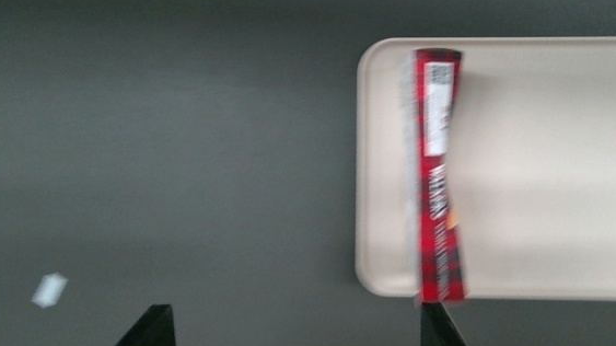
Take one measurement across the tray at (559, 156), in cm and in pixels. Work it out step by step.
Physical span ≈ 26.7 cm
Edge pixels: (514, 38), (514, 297)
Span in pixels = 297 - 38 = 259 px
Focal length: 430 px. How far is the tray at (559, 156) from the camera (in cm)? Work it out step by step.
Distance from the camera = focal length · physical span / span in pixels = 430 · 26.7 / 259 = 44.3 cm
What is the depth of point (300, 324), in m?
0.468
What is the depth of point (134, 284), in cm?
47.5
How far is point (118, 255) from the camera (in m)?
0.472
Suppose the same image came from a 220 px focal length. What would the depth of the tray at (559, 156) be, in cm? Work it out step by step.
Distance from the camera = focal length · physical span / span in pixels = 220 · 26.7 / 259 = 22.7 cm
